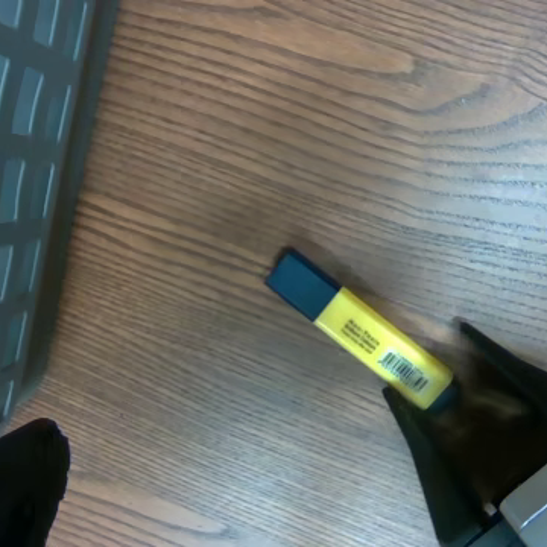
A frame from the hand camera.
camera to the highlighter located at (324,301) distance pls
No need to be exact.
Somewhere near 10 in.
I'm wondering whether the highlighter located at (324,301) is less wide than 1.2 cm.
No.
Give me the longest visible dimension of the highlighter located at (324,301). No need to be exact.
5 in.
